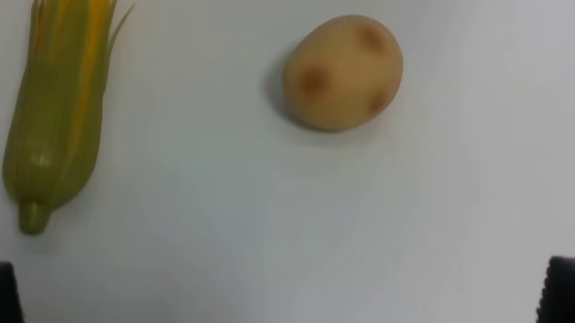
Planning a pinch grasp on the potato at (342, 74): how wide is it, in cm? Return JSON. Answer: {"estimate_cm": 7.5}
